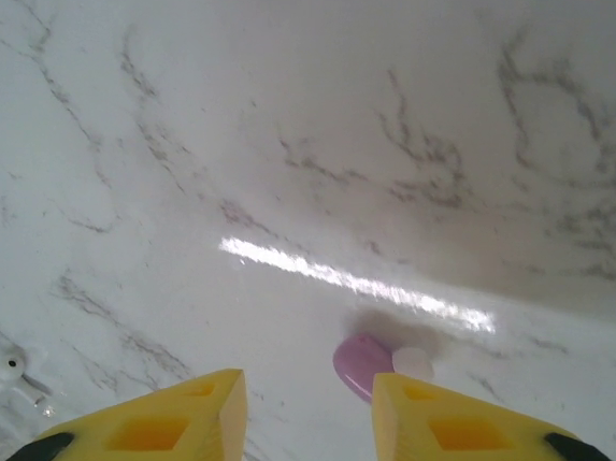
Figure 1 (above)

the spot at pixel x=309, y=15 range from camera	97 mm
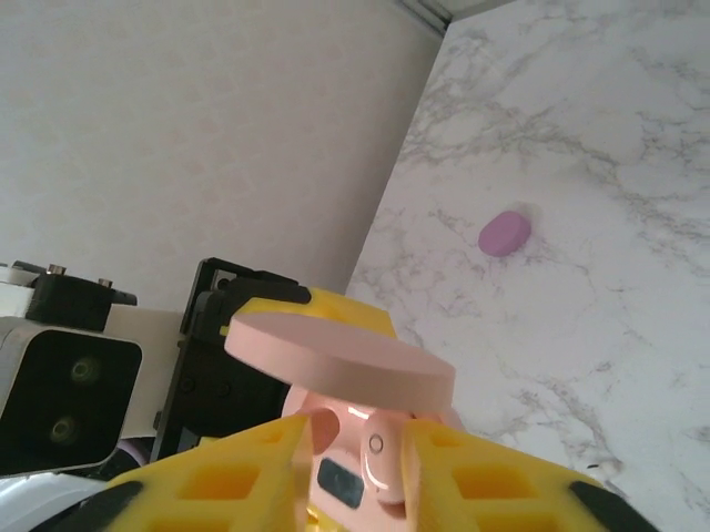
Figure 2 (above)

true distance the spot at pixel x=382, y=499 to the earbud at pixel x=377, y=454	10 mm
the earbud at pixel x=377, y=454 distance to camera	106 mm
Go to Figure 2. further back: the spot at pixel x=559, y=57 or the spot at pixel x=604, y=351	the spot at pixel x=559, y=57
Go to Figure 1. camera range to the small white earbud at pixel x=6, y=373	211 mm
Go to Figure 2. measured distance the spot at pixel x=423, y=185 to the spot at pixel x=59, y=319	598 mm
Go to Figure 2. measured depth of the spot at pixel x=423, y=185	682 mm
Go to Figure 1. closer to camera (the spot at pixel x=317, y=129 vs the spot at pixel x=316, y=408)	the spot at pixel x=317, y=129
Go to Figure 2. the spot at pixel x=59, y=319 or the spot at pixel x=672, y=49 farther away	the spot at pixel x=672, y=49
